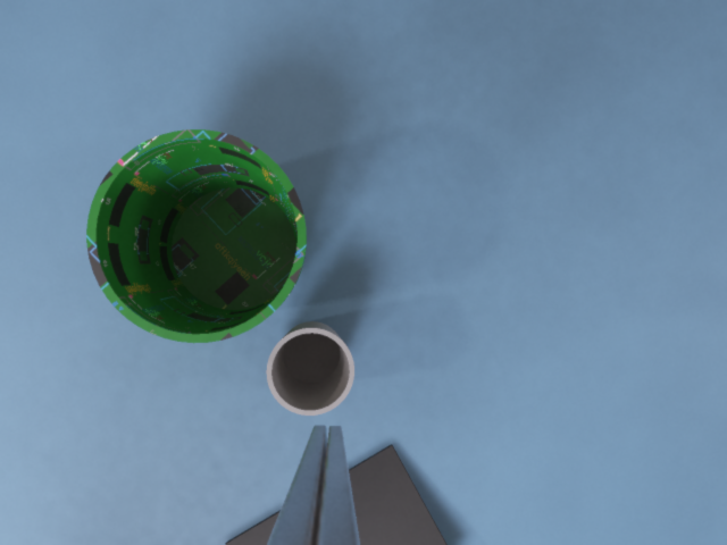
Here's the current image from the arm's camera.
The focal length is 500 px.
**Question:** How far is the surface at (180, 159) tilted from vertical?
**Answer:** 2°

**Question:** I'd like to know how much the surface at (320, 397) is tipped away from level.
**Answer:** 88°

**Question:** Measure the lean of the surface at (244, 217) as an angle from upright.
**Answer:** 90°

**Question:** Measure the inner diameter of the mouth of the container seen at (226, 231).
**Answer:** 8 cm

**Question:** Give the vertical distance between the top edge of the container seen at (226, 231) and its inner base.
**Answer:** 9 cm

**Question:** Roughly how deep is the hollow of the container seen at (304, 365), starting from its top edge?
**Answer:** 6 cm

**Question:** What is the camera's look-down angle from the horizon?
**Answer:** 84°

